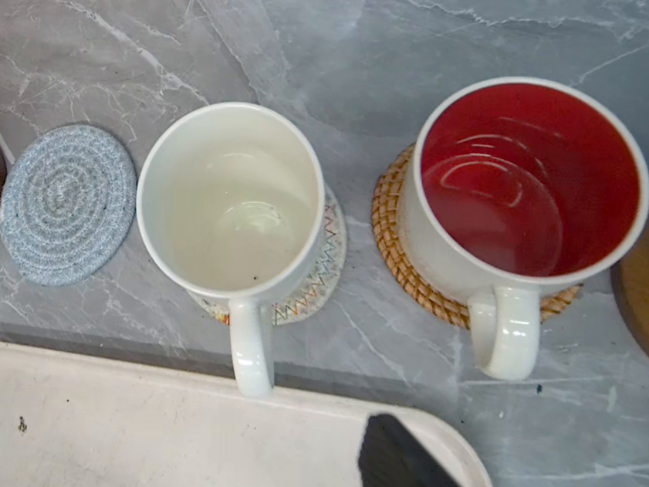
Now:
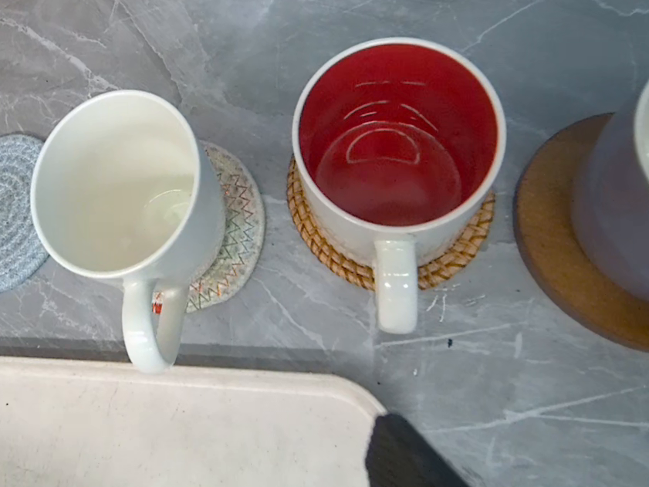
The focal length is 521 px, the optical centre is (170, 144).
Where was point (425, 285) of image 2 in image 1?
hidden
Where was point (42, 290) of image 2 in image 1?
[106, 288]
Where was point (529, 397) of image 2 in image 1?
[621, 453]
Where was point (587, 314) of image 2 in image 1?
out of view
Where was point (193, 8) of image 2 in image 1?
[274, 14]
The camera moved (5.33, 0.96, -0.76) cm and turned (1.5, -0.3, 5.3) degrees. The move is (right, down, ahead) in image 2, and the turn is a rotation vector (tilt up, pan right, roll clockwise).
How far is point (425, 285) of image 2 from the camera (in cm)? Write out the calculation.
Match in image 1: hidden, so can't triangulate
Depth by eye ~ 26.9 cm
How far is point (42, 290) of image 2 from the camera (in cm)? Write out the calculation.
Match in image 1: (106, 288)
Lens distortion: small, but non-square pixels can throw off triangulation
Depth by eye ~ 34.4 cm
